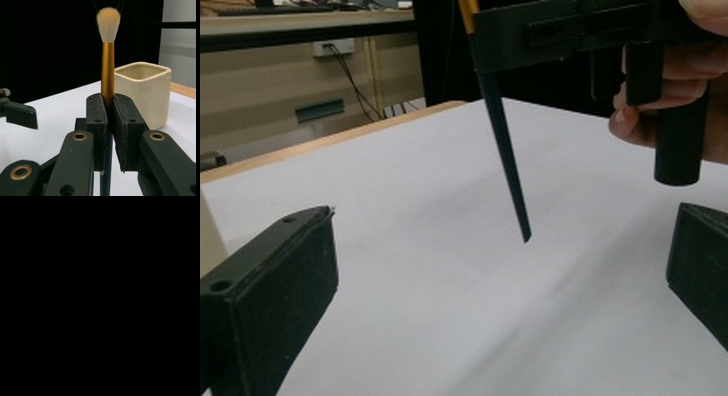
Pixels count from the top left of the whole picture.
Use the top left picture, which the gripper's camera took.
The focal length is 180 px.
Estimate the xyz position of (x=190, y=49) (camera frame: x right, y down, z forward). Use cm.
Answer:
(72.6, -38.1, 140.9)

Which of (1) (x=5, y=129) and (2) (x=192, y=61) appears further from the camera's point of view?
(2) (x=192, y=61)

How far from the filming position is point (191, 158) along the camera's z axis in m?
0.260

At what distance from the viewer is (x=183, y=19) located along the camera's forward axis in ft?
4.278

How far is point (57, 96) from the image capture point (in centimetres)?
49.9

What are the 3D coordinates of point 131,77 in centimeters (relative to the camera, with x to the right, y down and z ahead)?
(6.4, -4.0, 33.9)

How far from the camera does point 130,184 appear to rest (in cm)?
22.9

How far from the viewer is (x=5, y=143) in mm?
324

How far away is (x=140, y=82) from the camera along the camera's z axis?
257mm

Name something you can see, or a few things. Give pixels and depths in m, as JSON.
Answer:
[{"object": "brush", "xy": [107, 68], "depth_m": 0.086}]

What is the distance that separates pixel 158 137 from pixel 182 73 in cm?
163.1

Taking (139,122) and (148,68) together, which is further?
(148,68)

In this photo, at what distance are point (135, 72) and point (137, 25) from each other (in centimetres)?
109.1

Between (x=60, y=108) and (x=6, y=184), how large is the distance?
0.393 m

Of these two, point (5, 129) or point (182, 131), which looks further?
point (5, 129)

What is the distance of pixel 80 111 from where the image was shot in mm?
407

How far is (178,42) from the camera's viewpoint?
147.0cm

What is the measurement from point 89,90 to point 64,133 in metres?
0.204
